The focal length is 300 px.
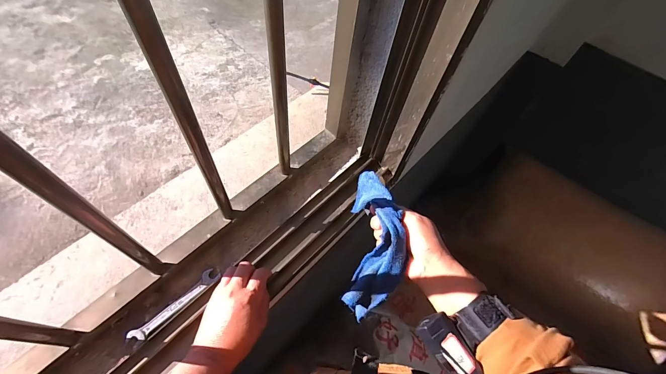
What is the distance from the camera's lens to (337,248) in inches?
46.13

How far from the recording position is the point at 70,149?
215.1cm

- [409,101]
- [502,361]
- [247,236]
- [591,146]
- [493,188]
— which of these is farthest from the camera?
[591,146]

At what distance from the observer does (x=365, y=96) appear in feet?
1.66

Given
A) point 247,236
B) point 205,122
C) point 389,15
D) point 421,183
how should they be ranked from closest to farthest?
point 389,15 → point 247,236 → point 421,183 → point 205,122

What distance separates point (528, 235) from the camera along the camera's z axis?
1071 millimetres

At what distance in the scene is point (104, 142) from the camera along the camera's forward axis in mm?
2166

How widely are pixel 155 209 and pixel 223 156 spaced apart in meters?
0.49

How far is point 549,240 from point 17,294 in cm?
217.5

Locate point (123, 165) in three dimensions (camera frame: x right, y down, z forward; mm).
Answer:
(-1454, -148, 2077)

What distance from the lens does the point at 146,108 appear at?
7.609 ft

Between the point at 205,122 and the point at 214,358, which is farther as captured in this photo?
the point at 205,122

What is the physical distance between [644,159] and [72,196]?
1990mm

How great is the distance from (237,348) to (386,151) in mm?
370

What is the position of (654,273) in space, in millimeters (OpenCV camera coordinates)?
(1116, 301, 1039)

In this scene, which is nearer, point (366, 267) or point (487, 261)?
point (366, 267)

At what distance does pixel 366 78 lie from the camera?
1.565 feet

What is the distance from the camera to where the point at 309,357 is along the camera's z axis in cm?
110.5

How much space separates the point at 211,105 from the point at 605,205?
103.99 inches

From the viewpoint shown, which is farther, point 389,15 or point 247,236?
point 247,236

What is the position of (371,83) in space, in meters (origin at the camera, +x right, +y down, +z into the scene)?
(0.061, -0.165, 0.478)

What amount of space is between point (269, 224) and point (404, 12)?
0.36 metres

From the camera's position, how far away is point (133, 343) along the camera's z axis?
15.46 inches
